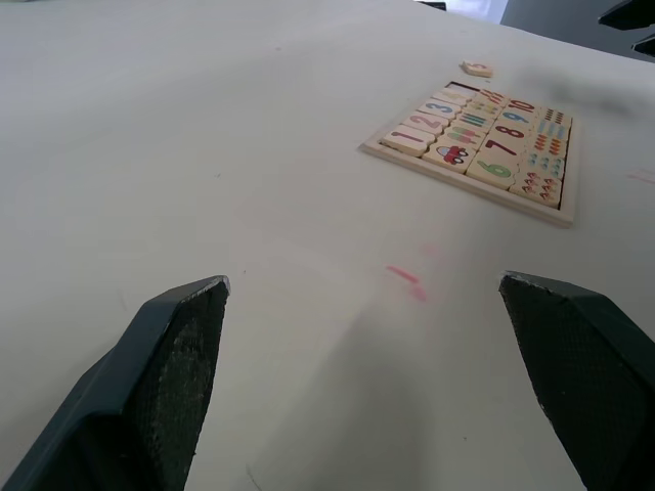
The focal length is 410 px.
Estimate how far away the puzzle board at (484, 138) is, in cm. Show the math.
Real span ≈ 12.7 cm
Edge pixels: (408, 110), (577, 174)
Span in the image = √((577 − 408)² + (174 − 110)²) = 181 px
Depth = focal length × real span / span in the image = 410 × 12.7 / 181 = 28.8 cm
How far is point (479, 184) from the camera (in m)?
0.237
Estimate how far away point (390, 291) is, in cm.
16.3
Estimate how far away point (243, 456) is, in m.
0.106
